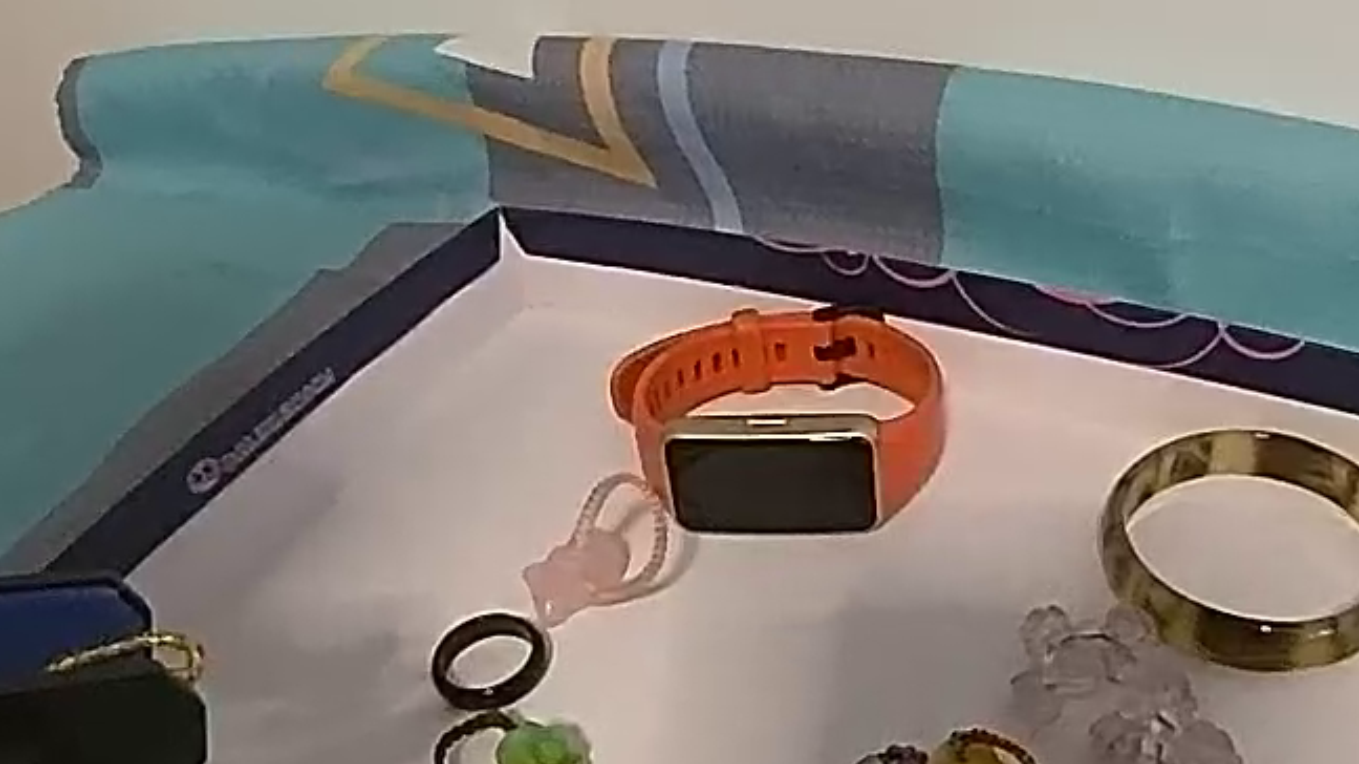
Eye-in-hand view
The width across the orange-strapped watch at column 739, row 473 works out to 63 millimetres.
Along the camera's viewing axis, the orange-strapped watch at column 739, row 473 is 250 millimetres out.
